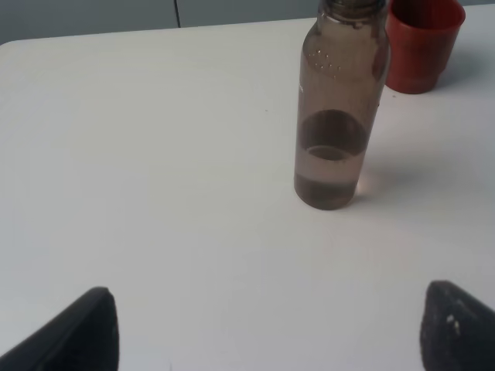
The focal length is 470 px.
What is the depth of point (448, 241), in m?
0.42
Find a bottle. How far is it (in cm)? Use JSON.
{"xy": [346, 49], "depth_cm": 30.9}
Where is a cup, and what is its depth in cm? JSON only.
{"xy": [431, 36], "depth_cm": 48.0}
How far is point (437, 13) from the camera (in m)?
0.53
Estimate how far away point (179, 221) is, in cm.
43.2
